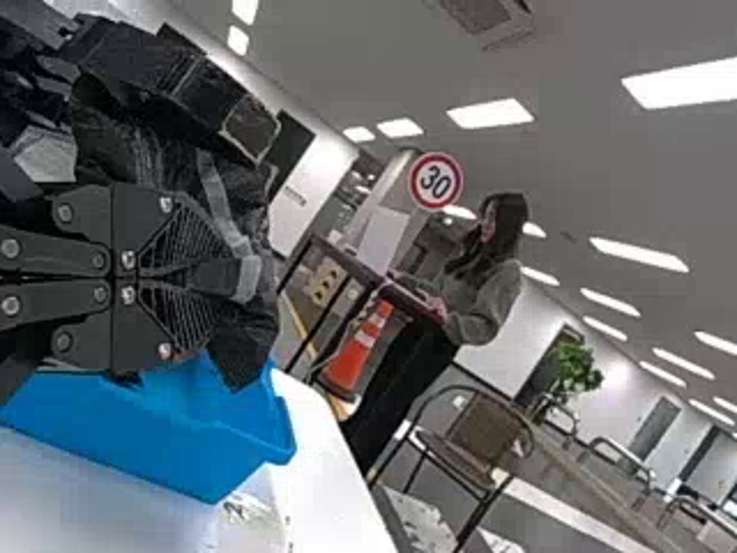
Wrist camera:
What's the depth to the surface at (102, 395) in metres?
0.35

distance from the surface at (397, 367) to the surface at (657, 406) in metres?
5.32

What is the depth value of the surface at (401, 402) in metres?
1.97

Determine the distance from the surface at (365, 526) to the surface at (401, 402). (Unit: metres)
1.46

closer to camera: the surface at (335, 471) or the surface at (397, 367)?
surface at (335, 471)

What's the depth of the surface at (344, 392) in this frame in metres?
3.39

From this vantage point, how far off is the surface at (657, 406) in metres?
5.93

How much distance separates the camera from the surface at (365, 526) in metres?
0.53

